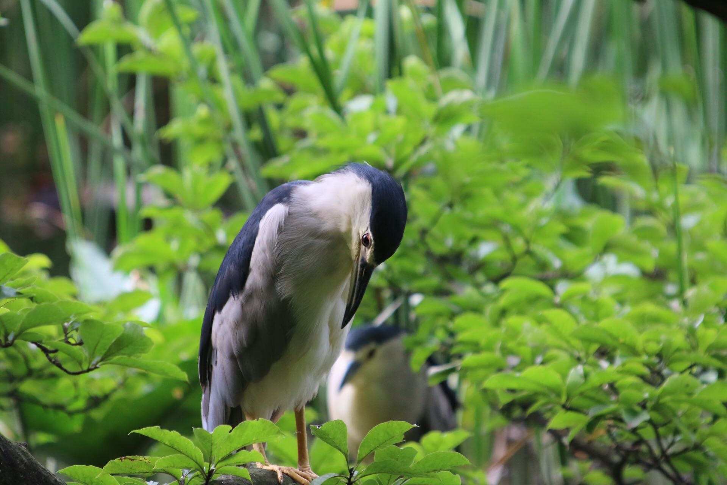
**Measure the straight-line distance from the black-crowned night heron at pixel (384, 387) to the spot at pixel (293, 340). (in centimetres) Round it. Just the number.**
56

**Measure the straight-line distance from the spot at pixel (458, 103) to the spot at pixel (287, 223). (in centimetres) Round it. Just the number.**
28

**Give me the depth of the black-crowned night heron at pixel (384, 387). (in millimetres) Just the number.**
1618

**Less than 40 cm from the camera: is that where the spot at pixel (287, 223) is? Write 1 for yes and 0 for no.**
0

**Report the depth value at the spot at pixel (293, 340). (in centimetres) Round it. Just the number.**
109

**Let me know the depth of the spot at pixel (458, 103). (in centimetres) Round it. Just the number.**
119

